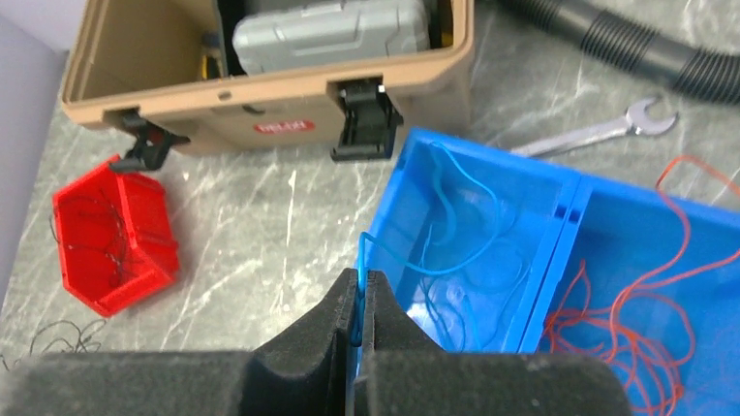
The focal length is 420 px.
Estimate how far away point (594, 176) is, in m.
0.33
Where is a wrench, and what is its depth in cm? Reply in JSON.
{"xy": [635, 123], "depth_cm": 42.9}
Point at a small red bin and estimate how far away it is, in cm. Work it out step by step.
Location: (113, 232)
Edges: (97, 168), (130, 305)
Span in pixels = √((130 - 97)² + (305 - 168)²) = 141 px
Physical span ≈ 18.7 cm
Depth = focal length · physical span / span in pixels = 420 · 18.7 / 141 = 55.7 cm
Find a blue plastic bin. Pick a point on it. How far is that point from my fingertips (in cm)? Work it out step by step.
Where the fingertips would meet: pixel (363, 276), depth ≈ 14.9 cm
Blue plastic bin: pixel (473, 317), depth ≈ 43.6 cm
Ahead = object depth - fingertip depth = 43.6 - 14.9 = 28.7 cm
Right of the fingertips ≈ 10.3 cm
Down from the fingertips ≈ 7.9 cm
Straight-line distance = √(ahead² + right² + down²) = √(28.7² + 10.3² + 7.9²) = 31.5 cm
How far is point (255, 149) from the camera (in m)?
0.58
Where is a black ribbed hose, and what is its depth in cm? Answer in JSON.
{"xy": [724, 79], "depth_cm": 38.3}
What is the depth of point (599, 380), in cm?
3.2
